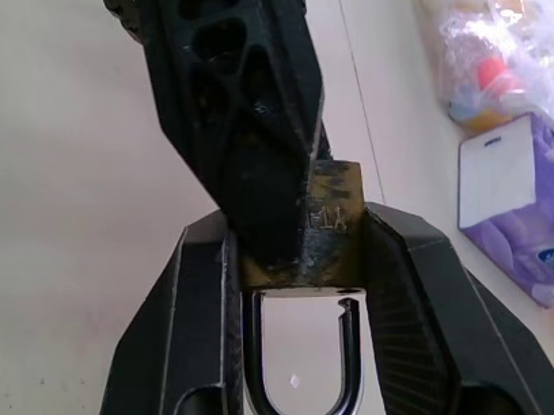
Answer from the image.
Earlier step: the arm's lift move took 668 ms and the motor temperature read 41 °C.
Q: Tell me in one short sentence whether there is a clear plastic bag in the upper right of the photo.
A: Yes, there is a clear plastic bag in the upper right.
Q: The spot at pixel (x=277, y=170) is how far from the camera? Roughly is fine.
A: approx. 3 inches
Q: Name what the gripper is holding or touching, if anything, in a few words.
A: a brass padlock
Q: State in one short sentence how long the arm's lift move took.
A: The arm's lift move took 668 ms.
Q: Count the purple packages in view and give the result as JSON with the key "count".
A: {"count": 1}
Q: Can you see whether the spot at pixel (x=266, y=275) or the spot at pixel (x=198, y=316) is farther from the camera?
A: the spot at pixel (x=266, y=275)
